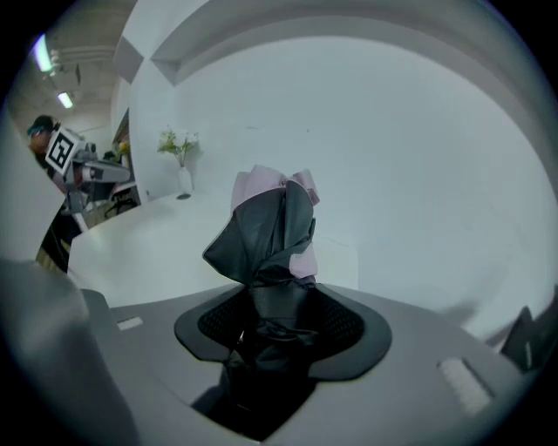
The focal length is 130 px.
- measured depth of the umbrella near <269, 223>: 4 inches
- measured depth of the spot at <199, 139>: 18 inches
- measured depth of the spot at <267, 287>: 4 inches
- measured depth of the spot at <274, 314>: 3 inches
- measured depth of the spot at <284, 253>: 4 inches
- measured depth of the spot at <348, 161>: 11 inches
